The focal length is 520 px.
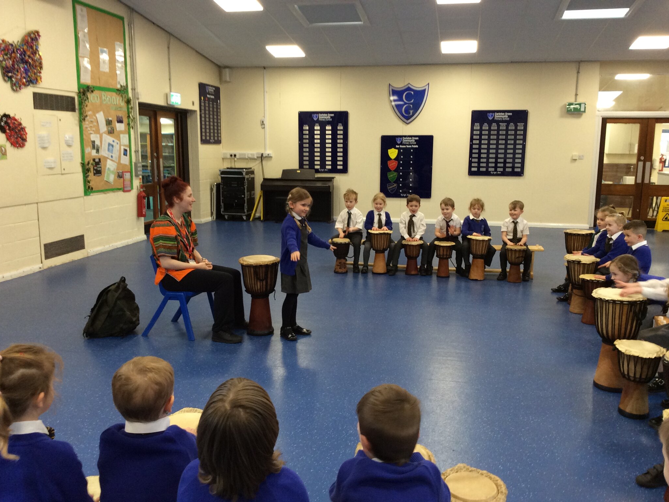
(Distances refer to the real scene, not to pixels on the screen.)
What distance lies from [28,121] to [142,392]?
572cm

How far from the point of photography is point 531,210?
1068 centimetres

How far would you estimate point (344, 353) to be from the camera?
3.90 metres

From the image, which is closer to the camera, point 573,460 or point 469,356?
point 573,460

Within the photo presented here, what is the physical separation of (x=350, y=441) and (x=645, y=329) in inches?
84.1

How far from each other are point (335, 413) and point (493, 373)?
1.23 meters

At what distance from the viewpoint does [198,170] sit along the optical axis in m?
10.5

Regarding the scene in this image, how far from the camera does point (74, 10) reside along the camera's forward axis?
6.68m

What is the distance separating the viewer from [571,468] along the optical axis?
250cm

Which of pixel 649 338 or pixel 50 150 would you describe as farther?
pixel 50 150

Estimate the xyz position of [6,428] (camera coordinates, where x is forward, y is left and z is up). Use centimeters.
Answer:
(134, 84, -45)

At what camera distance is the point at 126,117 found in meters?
7.93

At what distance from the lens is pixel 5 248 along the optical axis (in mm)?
5875

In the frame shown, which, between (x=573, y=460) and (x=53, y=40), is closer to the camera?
(x=573, y=460)

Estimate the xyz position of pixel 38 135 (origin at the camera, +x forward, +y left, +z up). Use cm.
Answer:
(618, 350, 136)

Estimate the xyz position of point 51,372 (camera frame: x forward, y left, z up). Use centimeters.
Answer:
(156, 85, -36)

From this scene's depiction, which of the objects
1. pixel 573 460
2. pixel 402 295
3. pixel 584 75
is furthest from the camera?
pixel 584 75

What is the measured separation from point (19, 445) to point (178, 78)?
29.8ft

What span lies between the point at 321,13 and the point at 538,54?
4.35 meters

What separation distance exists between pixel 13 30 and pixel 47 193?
1843mm

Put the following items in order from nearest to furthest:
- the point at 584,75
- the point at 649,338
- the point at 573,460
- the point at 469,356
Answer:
the point at 573,460 < the point at 649,338 < the point at 469,356 < the point at 584,75

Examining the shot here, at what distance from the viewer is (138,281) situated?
5.82 m

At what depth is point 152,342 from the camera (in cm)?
407
